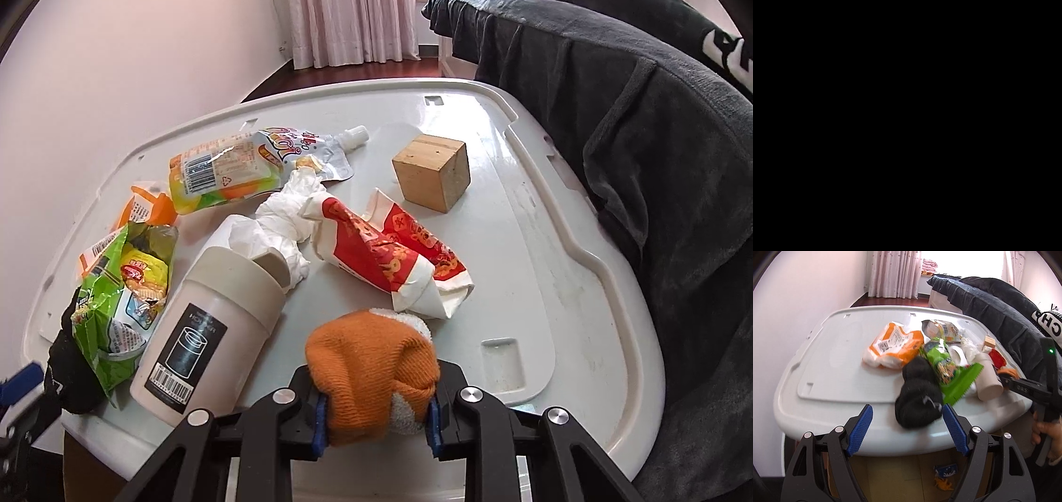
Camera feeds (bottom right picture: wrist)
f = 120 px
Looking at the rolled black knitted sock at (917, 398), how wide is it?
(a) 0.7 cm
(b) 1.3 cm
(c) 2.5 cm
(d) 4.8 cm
(d)
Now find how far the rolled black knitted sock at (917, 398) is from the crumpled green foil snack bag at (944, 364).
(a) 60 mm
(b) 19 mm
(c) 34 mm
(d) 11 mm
(a)
